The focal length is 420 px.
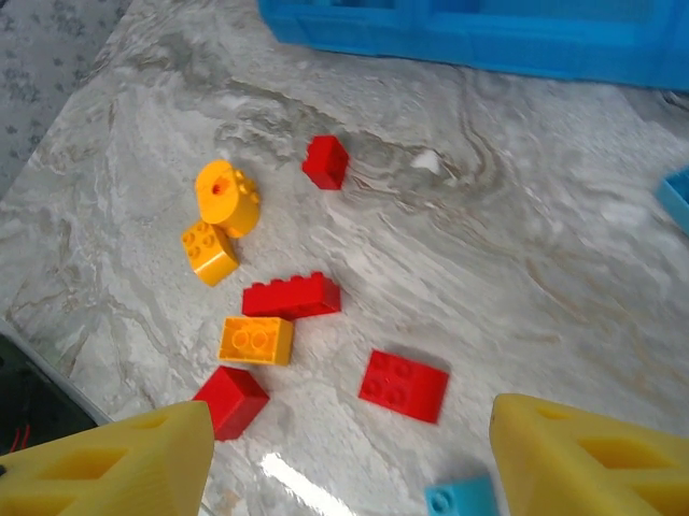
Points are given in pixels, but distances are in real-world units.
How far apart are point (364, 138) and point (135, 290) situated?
0.824 feet

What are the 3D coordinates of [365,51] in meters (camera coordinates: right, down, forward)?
(0.016, -0.173, 0.347)

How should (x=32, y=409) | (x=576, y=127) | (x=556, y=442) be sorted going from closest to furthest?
(x=556, y=442)
(x=576, y=127)
(x=32, y=409)

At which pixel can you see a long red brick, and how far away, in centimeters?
(291, 296), 28.4 centimeters

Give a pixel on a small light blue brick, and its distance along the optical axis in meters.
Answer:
(463, 500), 0.210 meters

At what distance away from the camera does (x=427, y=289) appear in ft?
0.93

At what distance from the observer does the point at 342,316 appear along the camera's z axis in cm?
29.9

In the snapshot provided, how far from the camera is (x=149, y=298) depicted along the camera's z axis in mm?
378

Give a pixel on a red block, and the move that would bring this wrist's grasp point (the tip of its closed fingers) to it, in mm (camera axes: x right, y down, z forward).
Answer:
(231,400), offset (-76, 58, 180)

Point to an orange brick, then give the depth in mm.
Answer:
[256, 340], 295 mm

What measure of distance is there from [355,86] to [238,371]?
0.26 m

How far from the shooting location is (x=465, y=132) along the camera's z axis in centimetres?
31.2

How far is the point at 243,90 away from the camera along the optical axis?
428mm

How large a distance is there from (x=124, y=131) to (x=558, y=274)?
478 mm

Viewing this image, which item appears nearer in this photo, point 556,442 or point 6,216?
point 556,442

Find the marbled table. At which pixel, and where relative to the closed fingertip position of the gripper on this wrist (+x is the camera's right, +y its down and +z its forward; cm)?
(517, 247), offset (10.9, -4.2, 17.6)

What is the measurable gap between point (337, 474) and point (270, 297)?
0.12 m

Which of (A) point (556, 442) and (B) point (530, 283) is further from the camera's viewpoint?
(B) point (530, 283)

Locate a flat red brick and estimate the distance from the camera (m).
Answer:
[404,384], 0.249 m

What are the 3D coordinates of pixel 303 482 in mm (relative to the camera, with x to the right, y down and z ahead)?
(-28, 145, 270)

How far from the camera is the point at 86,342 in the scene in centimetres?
38.9

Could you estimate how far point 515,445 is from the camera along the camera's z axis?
0.08 metres

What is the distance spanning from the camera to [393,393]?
24.9 cm
